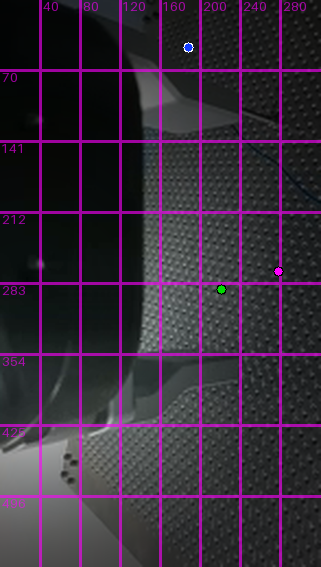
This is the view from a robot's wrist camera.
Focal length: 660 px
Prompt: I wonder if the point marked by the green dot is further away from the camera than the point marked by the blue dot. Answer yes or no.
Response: No

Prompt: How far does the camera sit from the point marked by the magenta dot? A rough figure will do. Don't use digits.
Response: Seven hundred twenty-seven millimetres

